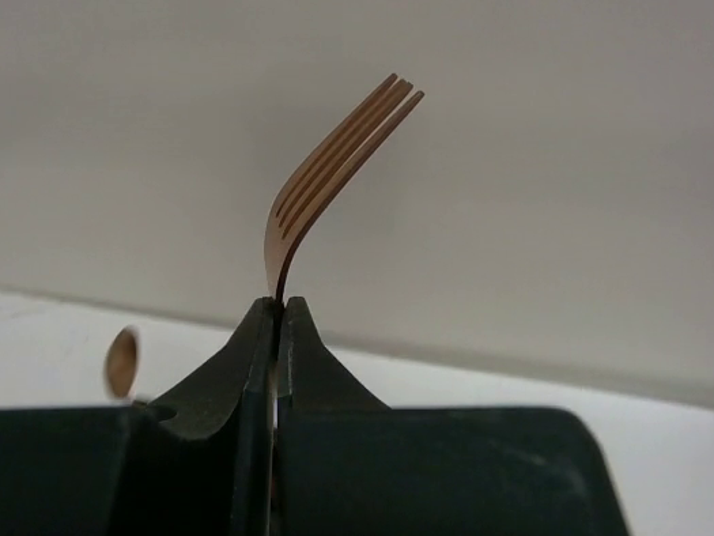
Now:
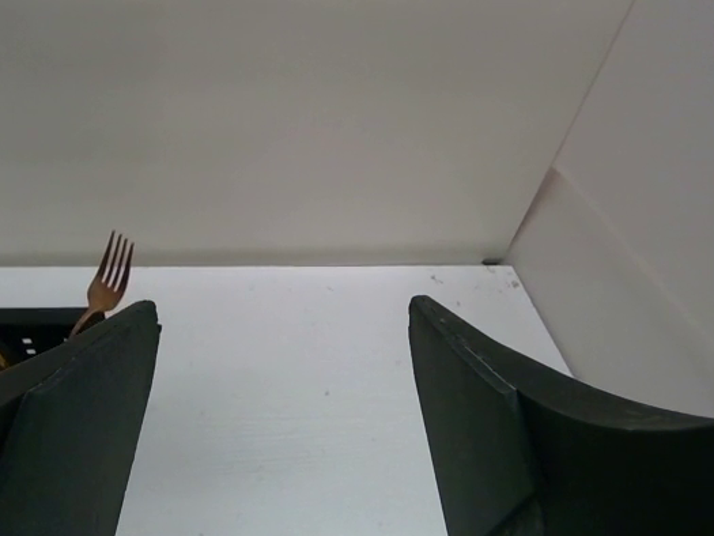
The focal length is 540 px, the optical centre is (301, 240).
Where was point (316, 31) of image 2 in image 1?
[656, 156]
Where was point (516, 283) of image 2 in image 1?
out of view
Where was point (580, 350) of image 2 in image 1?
out of view
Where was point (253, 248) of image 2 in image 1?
[510, 355]
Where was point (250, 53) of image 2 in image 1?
[567, 173]
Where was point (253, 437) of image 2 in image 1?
out of view
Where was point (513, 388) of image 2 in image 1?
on the gripper
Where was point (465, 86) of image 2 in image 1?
out of view
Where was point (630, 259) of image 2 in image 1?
out of view
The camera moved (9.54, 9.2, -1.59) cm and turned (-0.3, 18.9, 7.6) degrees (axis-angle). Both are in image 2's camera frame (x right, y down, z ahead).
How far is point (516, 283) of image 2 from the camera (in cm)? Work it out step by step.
In image 1: out of view, so can't triangulate
Estimated depth ≈ 65.1 cm
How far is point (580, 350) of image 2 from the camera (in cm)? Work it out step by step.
In image 1: out of view, so can't triangulate
Estimated depth ≈ 55.9 cm
